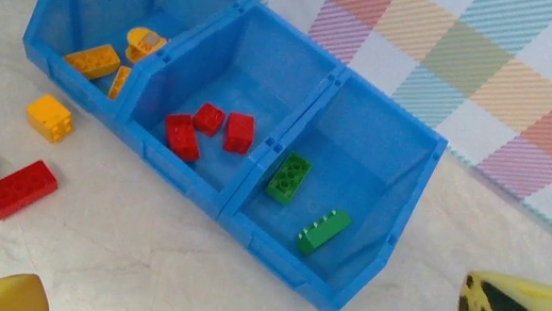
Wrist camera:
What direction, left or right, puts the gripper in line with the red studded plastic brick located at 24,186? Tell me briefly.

I'd say left.

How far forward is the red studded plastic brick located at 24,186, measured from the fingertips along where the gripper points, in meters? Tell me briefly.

Close to 0.288 meters.

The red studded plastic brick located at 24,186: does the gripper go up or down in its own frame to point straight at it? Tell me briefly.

It's down in the gripper's frame.

